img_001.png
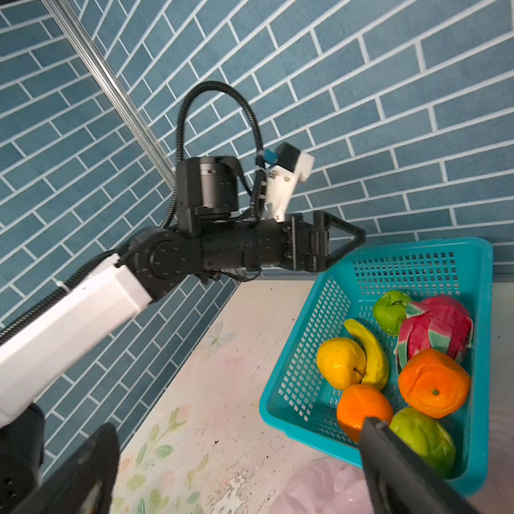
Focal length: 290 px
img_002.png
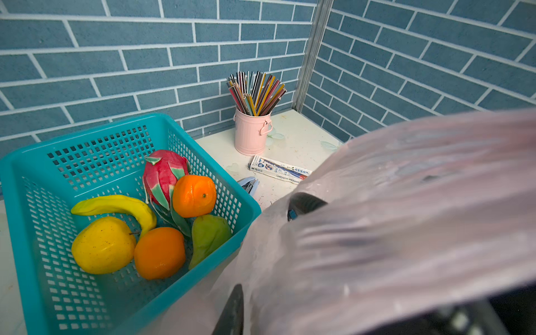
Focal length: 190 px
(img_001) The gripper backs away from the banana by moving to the left.
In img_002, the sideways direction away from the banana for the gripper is right.
